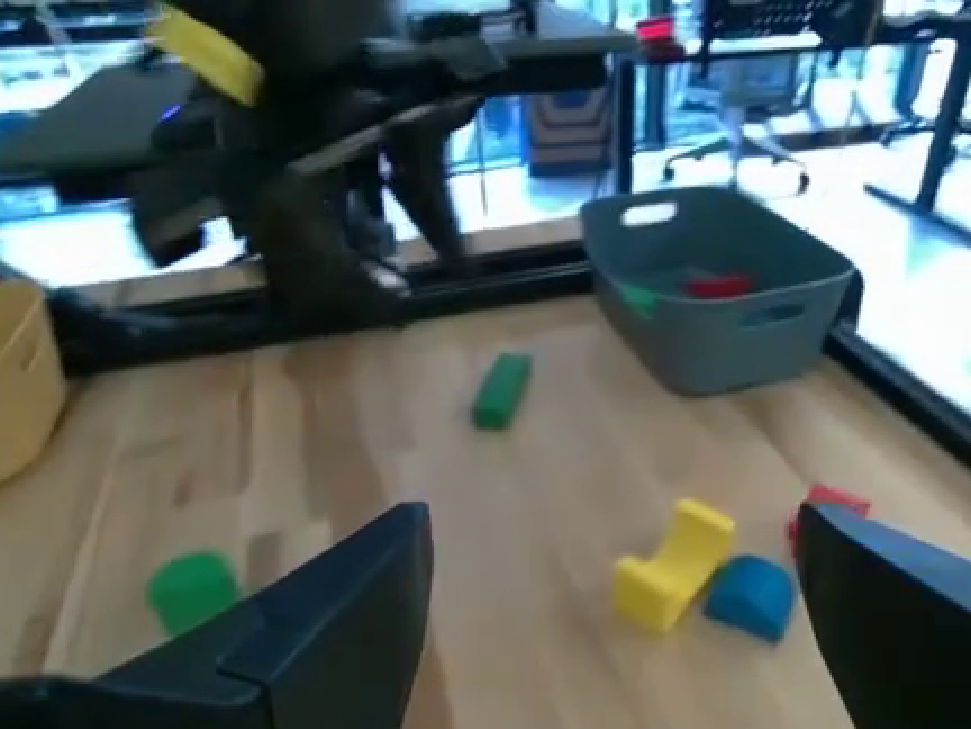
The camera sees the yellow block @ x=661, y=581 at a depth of 32.8 cm.
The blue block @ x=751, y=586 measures 3.7 cm across.
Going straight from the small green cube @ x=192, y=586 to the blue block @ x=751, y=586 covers 25.6 cm.
